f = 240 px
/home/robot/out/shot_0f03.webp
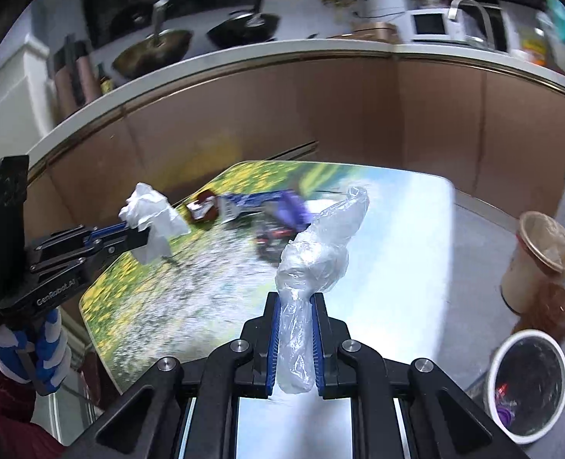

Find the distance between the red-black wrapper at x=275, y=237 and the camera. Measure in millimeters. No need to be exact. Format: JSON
{"answer_mm": 332}
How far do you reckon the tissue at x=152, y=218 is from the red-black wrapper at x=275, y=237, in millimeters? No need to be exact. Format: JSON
{"answer_mm": 197}
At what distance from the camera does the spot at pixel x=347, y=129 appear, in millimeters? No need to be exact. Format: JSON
{"answer_mm": 878}
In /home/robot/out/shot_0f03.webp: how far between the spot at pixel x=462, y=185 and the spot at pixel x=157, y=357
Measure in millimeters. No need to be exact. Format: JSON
{"answer_mm": 1299}
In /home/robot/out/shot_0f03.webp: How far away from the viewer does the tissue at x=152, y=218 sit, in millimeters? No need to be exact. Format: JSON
{"answer_mm": 156}
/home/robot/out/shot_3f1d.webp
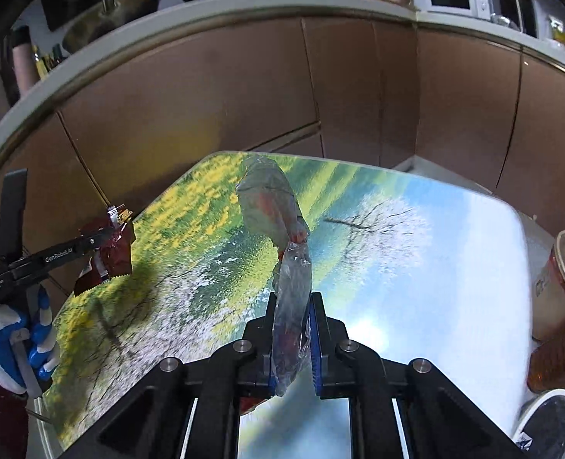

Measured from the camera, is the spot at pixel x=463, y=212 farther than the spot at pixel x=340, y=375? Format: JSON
{"answer": true}
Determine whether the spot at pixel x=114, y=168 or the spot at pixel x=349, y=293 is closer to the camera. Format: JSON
{"answer": "spot at pixel x=349, y=293"}
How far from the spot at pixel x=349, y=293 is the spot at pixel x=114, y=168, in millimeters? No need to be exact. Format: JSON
{"answer_mm": 473}
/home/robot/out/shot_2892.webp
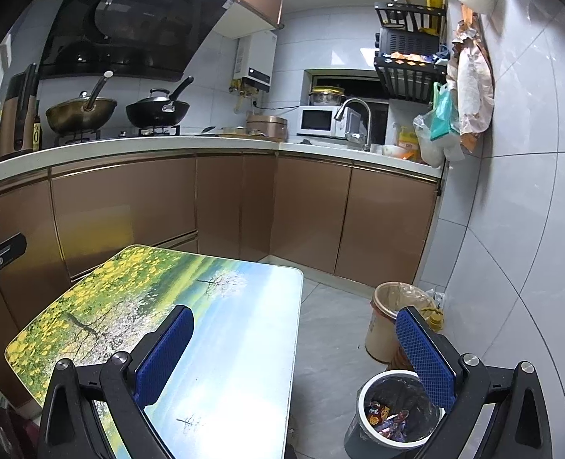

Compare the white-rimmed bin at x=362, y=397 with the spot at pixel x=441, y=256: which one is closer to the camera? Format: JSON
{"answer": "white-rimmed bin at x=362, y=397"}
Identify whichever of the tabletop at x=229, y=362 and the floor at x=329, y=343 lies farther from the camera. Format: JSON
{"answer": "floor"}
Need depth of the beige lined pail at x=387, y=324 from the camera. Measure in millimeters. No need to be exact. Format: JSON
{"answer_mm": 775}
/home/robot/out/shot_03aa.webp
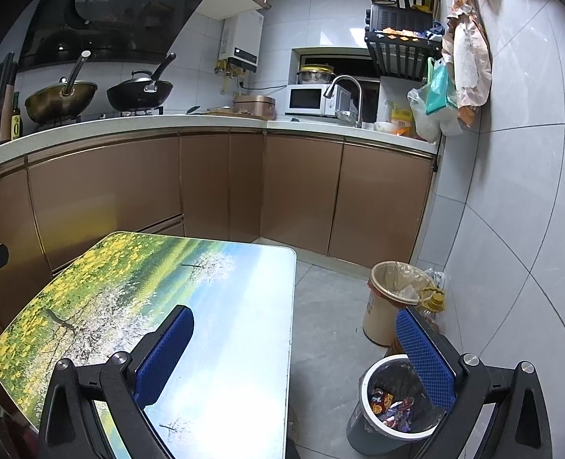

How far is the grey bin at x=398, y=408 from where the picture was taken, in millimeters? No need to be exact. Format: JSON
{"answer_mm": 450}
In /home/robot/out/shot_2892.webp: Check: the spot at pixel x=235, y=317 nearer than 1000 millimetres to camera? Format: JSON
{"answer": true}
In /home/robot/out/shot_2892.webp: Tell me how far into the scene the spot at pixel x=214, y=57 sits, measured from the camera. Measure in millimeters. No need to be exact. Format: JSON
{"answer_mm": 1324}
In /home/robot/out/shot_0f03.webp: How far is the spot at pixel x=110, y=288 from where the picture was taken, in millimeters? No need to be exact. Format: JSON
{"answer_mm": 360}
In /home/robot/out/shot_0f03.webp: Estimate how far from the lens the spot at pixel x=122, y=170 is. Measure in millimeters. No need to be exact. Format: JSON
{"answer_mm": 514}
